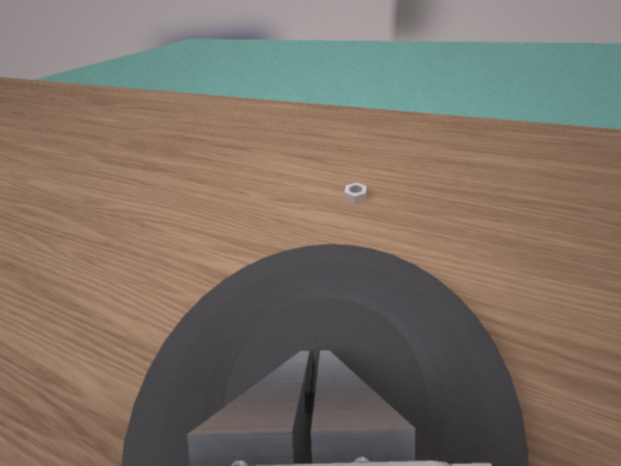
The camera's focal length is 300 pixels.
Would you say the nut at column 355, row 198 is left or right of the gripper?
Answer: right
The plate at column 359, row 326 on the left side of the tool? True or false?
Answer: false
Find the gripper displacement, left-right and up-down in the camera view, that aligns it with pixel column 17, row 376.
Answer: left 6.7 inches; down 0.7 inches
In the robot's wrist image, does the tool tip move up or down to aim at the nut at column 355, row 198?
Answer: up
